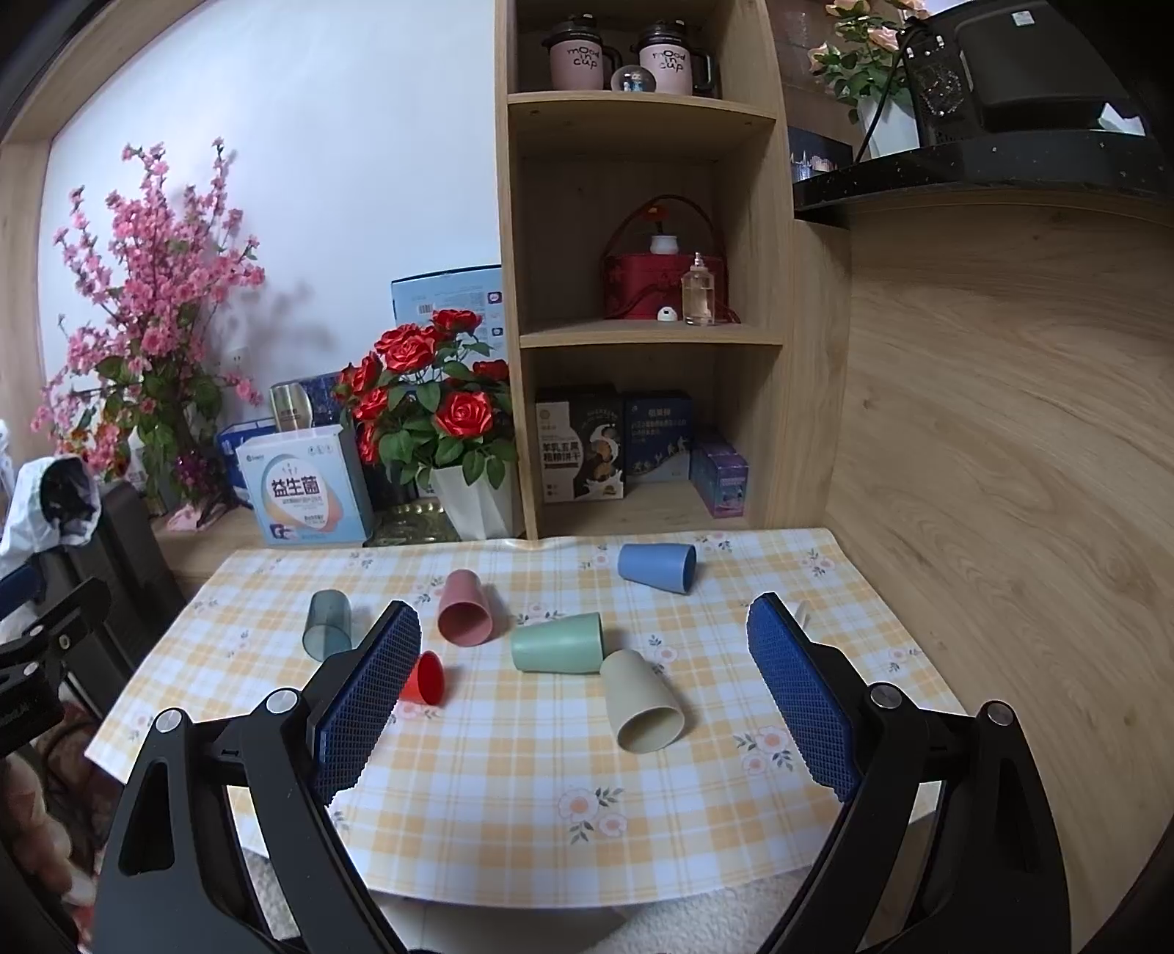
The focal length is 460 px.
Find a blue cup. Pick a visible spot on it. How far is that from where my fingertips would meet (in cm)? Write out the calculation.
Where the fingertips would meet: at (583, 612), depth ≈ 12.9 cm
Blue cup: at (657, 567), depth ≈ 63.4 cm
Forward = object depth − fingertip depth = 63.4 − 12.9 = 50.5 cm
Right of the fingertips ≈ 11.1 cm
Down from the fingertips ≈ 7.7 cm
Straight-line distance = √(forward² + right² + down²) = √(50.5² + 11.1² + 7.7²) = 52.3 cm
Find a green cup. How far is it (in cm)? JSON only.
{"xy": [558, 644], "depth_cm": 49.5}
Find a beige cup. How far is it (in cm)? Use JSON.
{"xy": [643, 701], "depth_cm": 39.8}
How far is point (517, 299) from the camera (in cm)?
60.6
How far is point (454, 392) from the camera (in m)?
0.63
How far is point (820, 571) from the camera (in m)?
0.67
